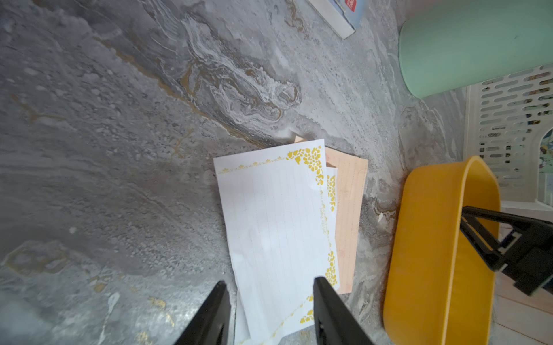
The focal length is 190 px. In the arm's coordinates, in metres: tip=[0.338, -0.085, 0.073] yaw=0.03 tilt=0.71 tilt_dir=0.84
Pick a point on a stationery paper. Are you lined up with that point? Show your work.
Stationery paper: pixel (273, 189)
Spot straight below the gripper: (236, 254)
Offset right in the image: about 0.030 m
Offset up in the image: about 0.042 m
Image right, in the arm's axes = (cos(yaw), sin(yaw)) = (cos(0.03), sin(0.03)) = (1.000, 0.030)
Image up, in the arm's axes = (-sin(yaw), cos(yaw)) = (-0.030, 1.000)
Move = offset right * image right + offset up * image up = 0.030 * (1.000, 0.030) + 0.042 * (-0.030, 1.000) = (0.029, 0.043) m
Goal = tip + move = (0.338, -0.085) + (0.029, 0.043) = (0.367, -0.042) m
Length of the move = sqrt(0.029^2 + 0.043^2) = 0.052 m
Lined up (within 0.02 m)? 0.052 >= 0.02, so no
